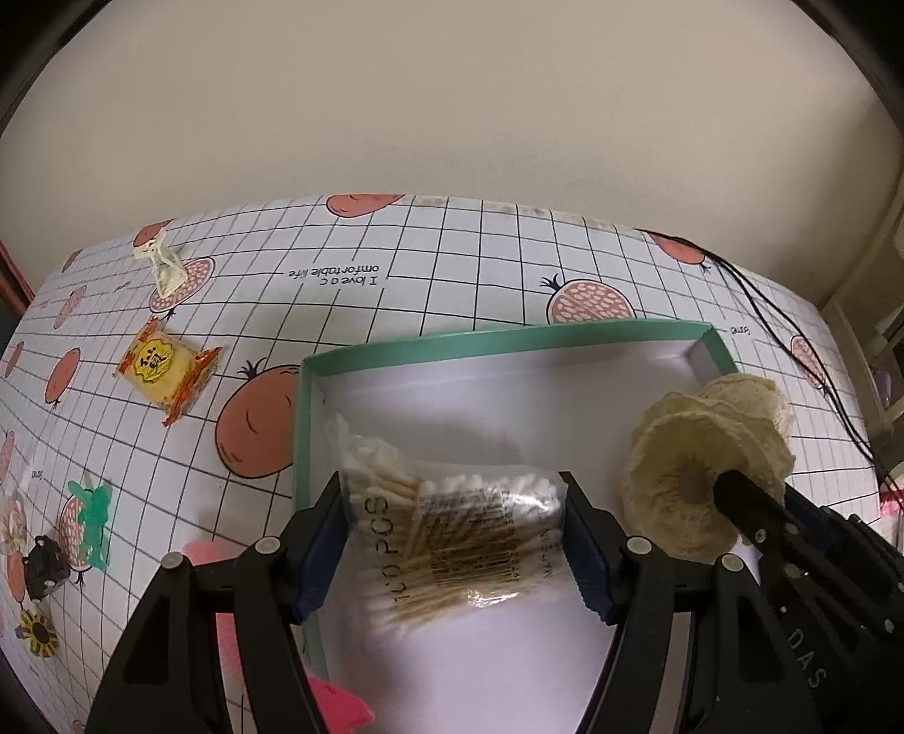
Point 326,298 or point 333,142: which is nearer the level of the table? Point 326,298.
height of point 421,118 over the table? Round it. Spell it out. Six centimetres.
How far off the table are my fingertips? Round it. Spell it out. Two centimetres.
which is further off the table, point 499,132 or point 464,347 Point 499,132.
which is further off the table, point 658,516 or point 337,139 Point 337,139.
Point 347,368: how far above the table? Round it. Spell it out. Two centimetres.
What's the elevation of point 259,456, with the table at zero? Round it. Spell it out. Zero centimetres.
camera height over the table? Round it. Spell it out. Fifteen centimetres.
